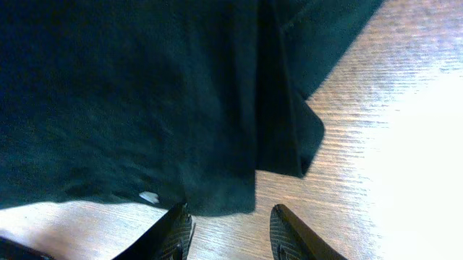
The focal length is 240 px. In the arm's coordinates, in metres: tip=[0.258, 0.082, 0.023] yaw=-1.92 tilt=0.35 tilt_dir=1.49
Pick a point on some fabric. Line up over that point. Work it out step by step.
Fabric: at (156, 89)
Where the gripper would land: (250, 167)
Gap right in the image: about -0.047 m
Gap up in the image: about 0.038 m
Image right, in the arm's axes = (cos(yaw), sin(yaw)) = (cos(-1.92), sin(-1.92)) = (-0.342, -0.940)
Image up, in the arm's axes = (-sin(yaw), cos(yaw)) = (0.940, -0.342)
Move = gap right * image right + gap up * image up = -0.047 * (-0.342, -0.940) + 0.038 * (0.940, -0.342) = (0.052, 0.031) m
New position = tip + move = (0.258, 0.082) + (0.052, 0.031) = (0.310, 0.113) m
Length of the move = sqrt(0.052^2 + 0.031^2) = 0.061 m
Lined up before moving (within 0.02 m)? 0.061 >= 0.02, so no
